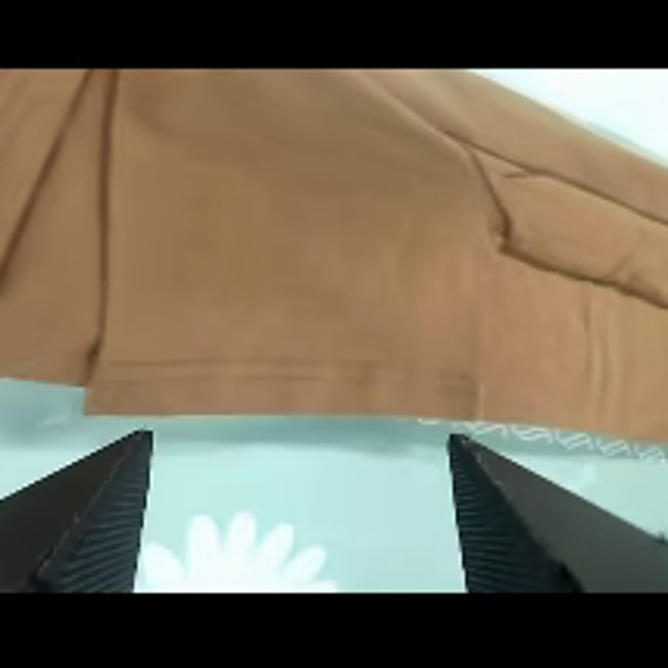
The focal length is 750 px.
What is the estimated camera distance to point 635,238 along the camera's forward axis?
0.44 m

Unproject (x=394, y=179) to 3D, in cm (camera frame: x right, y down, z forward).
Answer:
(2.8, -7.2, 35.0)

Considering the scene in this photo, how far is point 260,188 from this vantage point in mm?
315

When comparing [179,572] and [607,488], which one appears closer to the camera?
[179,572]

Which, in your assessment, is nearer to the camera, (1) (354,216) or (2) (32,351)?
(2) (32,351)

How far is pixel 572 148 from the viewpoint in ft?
1.35

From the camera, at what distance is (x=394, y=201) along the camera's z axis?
35.2cm

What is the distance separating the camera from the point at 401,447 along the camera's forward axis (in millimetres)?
363

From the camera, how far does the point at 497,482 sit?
4.12 inches

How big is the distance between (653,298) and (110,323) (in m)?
0.33

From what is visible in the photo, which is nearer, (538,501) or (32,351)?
(538,501)

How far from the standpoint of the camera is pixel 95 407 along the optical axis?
0.928 ft

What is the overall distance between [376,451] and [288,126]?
0.15m

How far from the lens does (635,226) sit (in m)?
0.44

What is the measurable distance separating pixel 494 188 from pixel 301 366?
0.14 meters

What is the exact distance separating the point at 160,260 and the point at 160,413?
61 mm

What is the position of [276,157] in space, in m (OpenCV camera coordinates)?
(-0.024, -0.075, 0.318)

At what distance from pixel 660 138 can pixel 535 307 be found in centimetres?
14.0

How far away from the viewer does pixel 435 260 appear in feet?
1.21

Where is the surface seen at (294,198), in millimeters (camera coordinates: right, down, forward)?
(-17, -59, 324)

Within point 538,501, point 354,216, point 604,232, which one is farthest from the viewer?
point 604,232

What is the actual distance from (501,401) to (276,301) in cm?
14.4

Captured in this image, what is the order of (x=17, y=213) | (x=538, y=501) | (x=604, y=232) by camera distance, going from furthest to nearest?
(x=604, y=232)
(x=17, y=213)
(x=538, y=501)
